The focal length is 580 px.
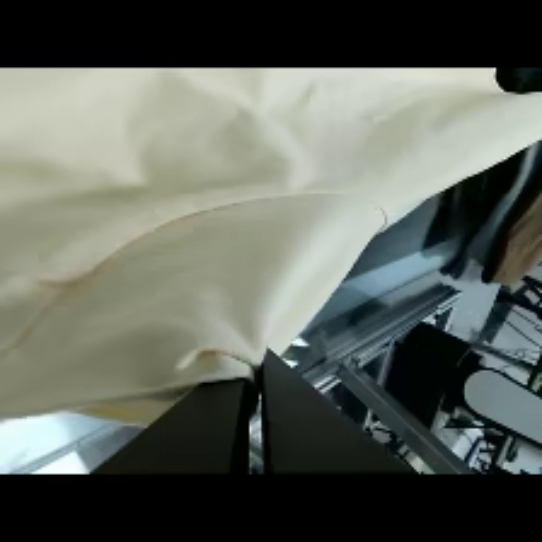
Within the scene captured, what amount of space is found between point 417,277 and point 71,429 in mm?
501

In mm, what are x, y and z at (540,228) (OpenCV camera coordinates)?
(407, -73, 820)

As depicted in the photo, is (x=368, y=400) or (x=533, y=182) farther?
(x=533, y=182)

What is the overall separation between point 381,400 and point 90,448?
0.966 feet

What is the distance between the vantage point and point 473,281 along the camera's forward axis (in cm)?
89.8

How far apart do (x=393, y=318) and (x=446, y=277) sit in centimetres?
16.3

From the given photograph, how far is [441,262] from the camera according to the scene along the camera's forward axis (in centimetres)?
77.6

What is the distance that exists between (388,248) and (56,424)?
1.307 ft

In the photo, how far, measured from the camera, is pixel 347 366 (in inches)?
23.53

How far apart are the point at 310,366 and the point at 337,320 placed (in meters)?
0.05

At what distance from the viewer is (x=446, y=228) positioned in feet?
2.42

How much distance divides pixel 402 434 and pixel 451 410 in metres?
0.20

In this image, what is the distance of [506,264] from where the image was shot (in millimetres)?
813

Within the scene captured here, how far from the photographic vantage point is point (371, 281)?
61.3 centimetres

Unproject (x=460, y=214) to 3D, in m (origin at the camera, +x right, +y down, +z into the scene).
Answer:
(0.273, -0.087, 0.761)

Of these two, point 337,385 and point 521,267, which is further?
point 521,267

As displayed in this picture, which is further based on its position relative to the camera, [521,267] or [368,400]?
[521,267]

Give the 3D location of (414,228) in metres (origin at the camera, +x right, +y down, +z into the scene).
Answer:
(0.182, -0.058, 0.652)

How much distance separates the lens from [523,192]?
0.79 metres

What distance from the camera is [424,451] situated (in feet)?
1.63

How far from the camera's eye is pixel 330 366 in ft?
1.94
